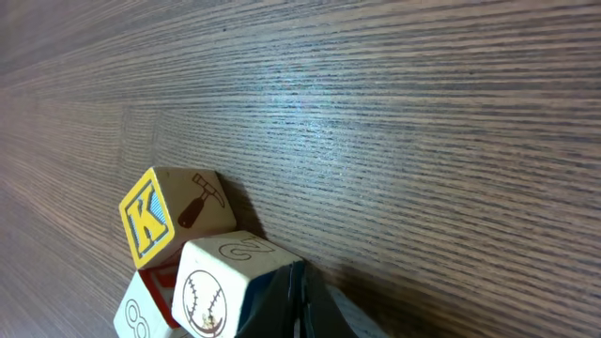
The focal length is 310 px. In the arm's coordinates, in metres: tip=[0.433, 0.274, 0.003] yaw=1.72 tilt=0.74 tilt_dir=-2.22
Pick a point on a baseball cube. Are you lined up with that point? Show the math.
Baseball cube: pixel (218, 281)
Spot straight below the gripper: (317, 270)
Gap right in the image ~ -0.017 m
Gap up in the image ~ 0.001 m
Image right, in the arm's axes = (cos(yaw), sin(yaw)) = (cos(1.72), sin(1.72)) = (-0.149, 0.989)
Image up, in the arm's axes = (-sin(yaw), cos(yaw)) = (-0.989, -0.149)
Move = gap right * image right + gap up * image up = -0.017 * (-0.149, 0.989) + 0.001 * (-0.989, -0.149) = (0.002, -0.017) m
New position = tip + move = (0.433, 0.274) + (0.002, -0.017) = (0.435, 0.257) m
Distance to move = sqrt(0.002**2 + (-0.017)**2) = 0.017 m
Lined up (within 0.02 m)? 0.017 < 0.02, so yes
